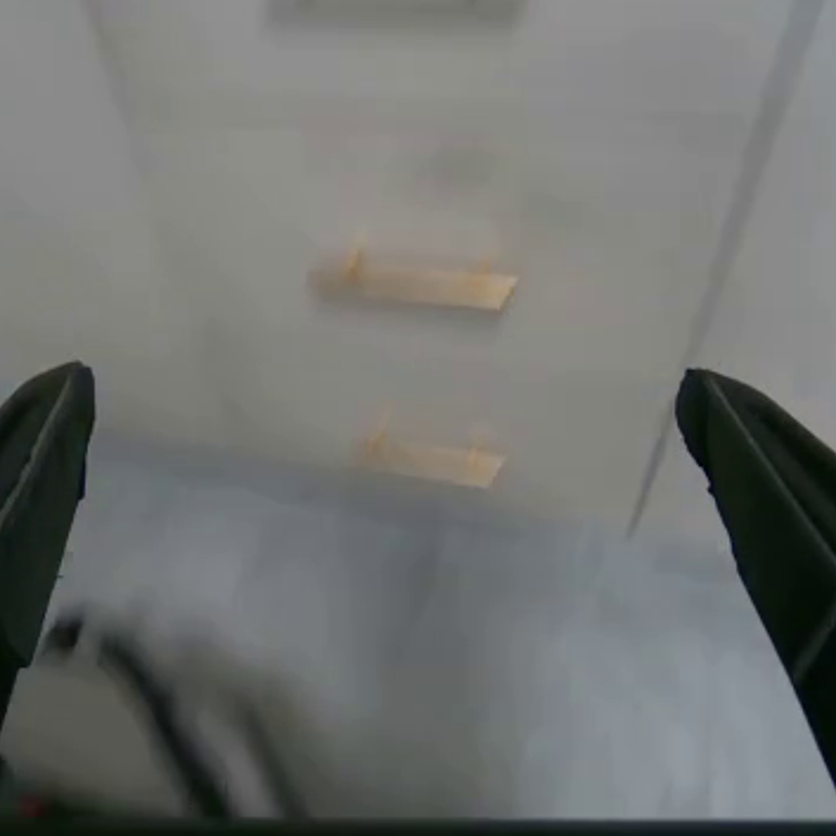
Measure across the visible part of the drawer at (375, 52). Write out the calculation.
True size ≈ 40.9 cm
Edges: (110, 52), (773, 52)
Size in the image = 773 − 110 = 663 px
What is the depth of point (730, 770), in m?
0.697
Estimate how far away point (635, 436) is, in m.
0.707
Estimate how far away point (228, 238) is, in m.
0.647
